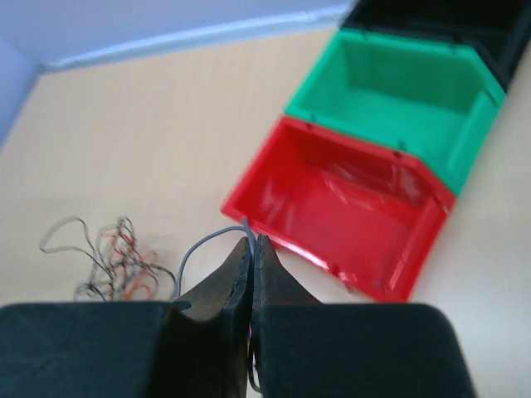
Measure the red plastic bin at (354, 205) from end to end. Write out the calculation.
Actual size ≈ 18.0 cm
Edges: (261, 151), (428, 249)
Apparent size = √((428 - 261)² + (249 - 151)²) = 194 px
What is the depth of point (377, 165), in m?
0.31
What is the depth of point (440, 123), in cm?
35.8
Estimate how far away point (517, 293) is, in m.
0.28
